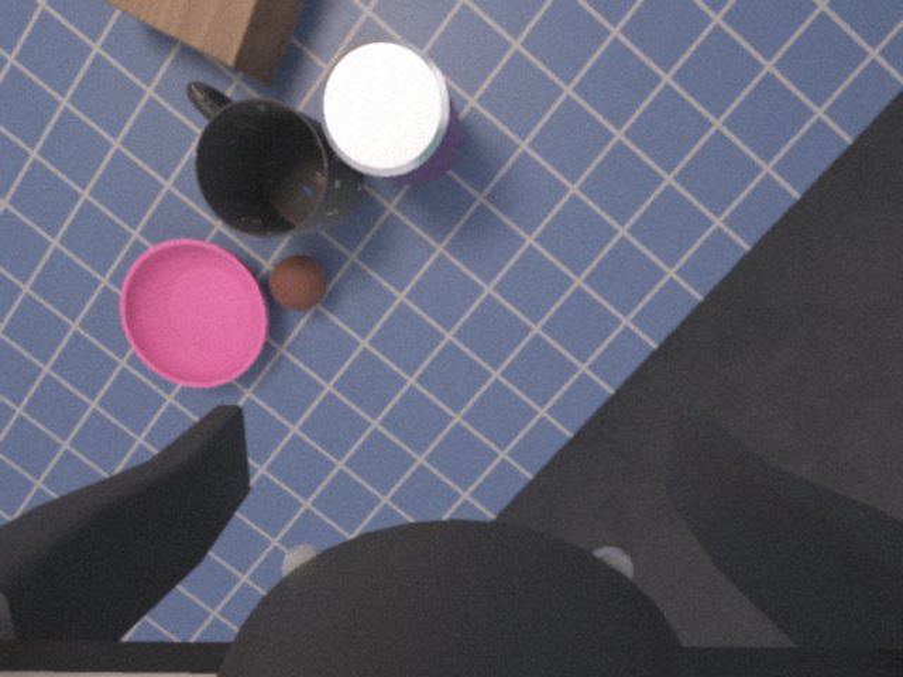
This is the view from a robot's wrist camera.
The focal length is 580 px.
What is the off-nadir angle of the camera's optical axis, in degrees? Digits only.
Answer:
13
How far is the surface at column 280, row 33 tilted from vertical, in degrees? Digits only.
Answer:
0
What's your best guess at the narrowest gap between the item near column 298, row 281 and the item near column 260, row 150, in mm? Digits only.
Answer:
16
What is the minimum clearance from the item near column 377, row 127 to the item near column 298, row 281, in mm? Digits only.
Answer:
77
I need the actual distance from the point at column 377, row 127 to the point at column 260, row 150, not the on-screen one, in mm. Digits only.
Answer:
147
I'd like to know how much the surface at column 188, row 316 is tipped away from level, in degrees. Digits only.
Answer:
0
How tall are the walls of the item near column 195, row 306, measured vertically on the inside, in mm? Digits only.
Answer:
26
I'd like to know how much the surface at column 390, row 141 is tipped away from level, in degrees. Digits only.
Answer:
0
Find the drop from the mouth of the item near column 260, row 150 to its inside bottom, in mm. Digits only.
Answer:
94
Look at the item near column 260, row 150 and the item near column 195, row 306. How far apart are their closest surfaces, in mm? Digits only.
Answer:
36
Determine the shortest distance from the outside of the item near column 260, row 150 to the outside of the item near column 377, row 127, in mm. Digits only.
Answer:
8
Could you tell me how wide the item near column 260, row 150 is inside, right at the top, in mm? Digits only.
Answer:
74
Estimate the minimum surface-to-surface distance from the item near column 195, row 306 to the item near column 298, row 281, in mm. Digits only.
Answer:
6
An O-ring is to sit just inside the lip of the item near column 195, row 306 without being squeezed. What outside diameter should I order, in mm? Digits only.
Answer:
101
